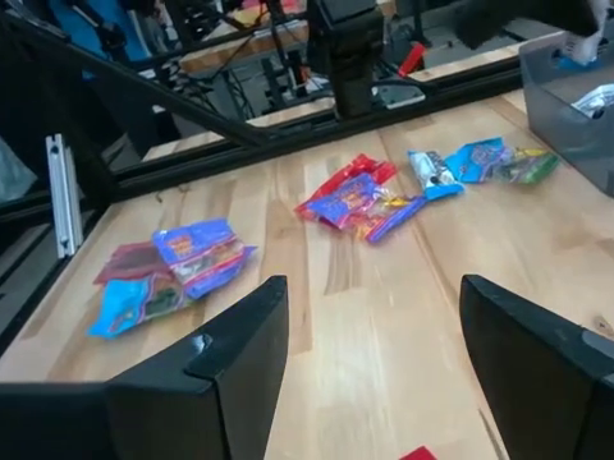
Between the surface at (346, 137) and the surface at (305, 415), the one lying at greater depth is the surface at (346, 137).
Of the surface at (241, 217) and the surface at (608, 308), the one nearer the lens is the surface at (608, 308).
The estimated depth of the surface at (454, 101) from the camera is 51.6 cm.
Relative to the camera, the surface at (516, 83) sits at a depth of 50.6 cm.
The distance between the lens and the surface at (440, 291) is 28.2 cm.
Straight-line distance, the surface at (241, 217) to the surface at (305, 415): 25.3 cm.
